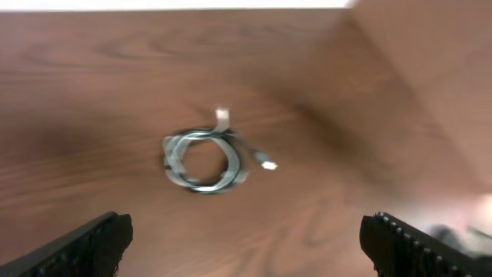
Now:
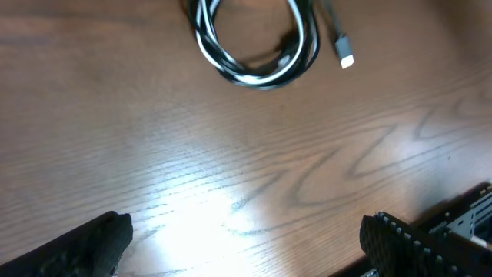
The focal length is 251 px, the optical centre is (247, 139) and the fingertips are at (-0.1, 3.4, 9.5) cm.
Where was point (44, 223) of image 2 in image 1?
out of view
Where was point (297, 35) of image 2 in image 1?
[230, 159]
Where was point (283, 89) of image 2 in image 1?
[231, 191]
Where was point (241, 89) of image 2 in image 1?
[203, 197]
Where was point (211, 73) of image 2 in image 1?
[182, 192]
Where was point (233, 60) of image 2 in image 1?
[194, 180]
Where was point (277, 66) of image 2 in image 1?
[223, 178]
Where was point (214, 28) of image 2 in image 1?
[183, 165]
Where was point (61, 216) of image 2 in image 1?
out of view
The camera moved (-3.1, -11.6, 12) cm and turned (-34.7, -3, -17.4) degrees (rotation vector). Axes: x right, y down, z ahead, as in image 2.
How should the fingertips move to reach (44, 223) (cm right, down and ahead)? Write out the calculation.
Same point in image 1: out of view, so can't triangulate
Depth by eye: about 21.3 cm
Right of the camera: about -17.5 cm
Down from the camera: about 7.3 cm
From the fingertips = (right, down, depth) - fingertips = (-17.5, 7.3, 21.3) - (-0.1, 3.4, 9.5) = (-17.4, 3.9, 11.8) cm
Between the fingers? no
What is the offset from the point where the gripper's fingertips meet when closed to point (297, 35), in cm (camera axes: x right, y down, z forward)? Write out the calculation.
Same point in image 1: (230, 159)
Lens distortion: small
Without the rotation = (230, 159) rotated by (34.7, 3, 17.4) degrees = (262, -9)
Shift in y = -9 - 35 = -44 px
Pixels from centre = -9 - 139 = -148 px
Depth = (focal length * move down - pixels from centre * move ahead) / shift = (251 * (-11.6) - (-148) * 12) / (-44) = (-2911.6 - (-1776)) / (-44) = -1135.6 / (-44) = 25.8 cm
Right of the camera = (x - centre x) * depth / focal length = (297 - 247) * 25.8 / 251 = 5.1 cm
Down from the camera = (y - centre y) * depth / focal length = (35 - 139) * 25.8 / 251 = -10.7 cm
From the fingertips = (right, down, depth) - fingertips = (5.1, -10.7, 25.8) - (-0.1, 3.4, 9.5) = (5.2, -14.1, 16.3) cm
Between the fingers? no
